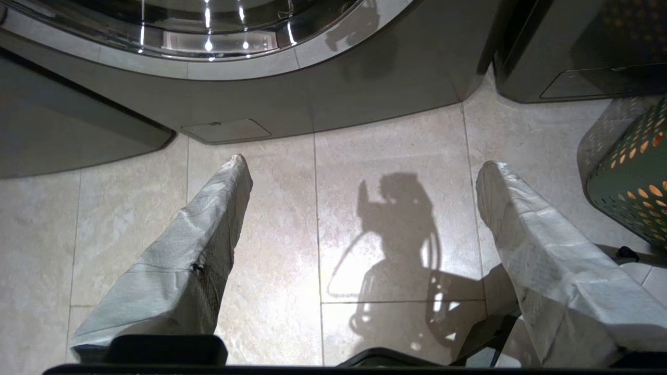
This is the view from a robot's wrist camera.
camera-to-spot at pixel <351, 149> distance:
78 cm.
camera-to-bare floor seen at <385, 151> distance:
76 cm.
camera-to-spot at pixel <400, 150> distance:
75 cm.
camera-to-spot at pixel <449, 298> distance:
68 cm.
camera-to-spot at pixel <422, 276> distance:
70 cm.
camera-to-spot at pixel <21, 262> distance:
93 cm.
the spot at pixel <281, 321> distance from viewpoint:
75 cm.
